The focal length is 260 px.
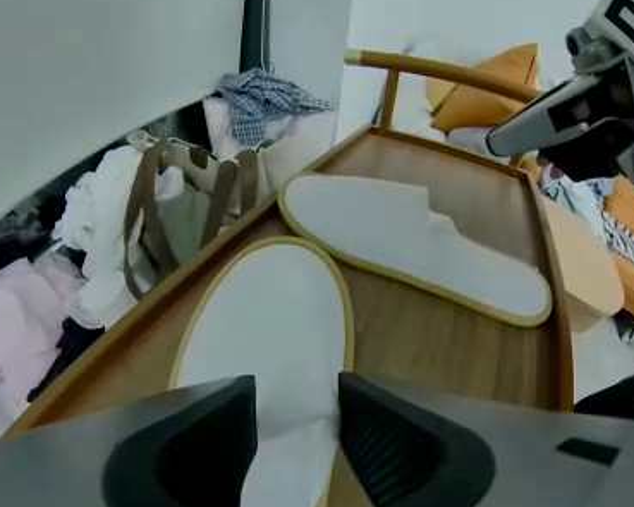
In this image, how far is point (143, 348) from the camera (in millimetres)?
151

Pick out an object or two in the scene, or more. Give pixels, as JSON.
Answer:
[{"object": "slanted slipper", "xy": [268, 325]}]

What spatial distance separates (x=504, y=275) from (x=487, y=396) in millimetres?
113

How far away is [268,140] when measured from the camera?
442 millimetres

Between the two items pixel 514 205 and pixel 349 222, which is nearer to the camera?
pixel 349 222

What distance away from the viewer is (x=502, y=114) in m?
0.718

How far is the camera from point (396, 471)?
0.064 metres

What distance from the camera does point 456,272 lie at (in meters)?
0.211

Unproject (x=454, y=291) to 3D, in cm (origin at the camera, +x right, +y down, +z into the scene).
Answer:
(11.3, 3.1, 20.1)

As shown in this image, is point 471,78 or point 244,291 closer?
point 244,291

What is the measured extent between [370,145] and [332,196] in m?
0.203

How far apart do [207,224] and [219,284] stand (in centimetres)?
28.0

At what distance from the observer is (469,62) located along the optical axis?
98.7 centimetres

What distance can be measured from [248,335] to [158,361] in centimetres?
7.1

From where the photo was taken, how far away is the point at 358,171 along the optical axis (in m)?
0.338

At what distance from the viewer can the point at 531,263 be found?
233mm

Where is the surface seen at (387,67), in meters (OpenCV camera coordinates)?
(0.116, -0.296, 0.358)

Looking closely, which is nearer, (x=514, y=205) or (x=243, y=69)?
(x=514, y=205)
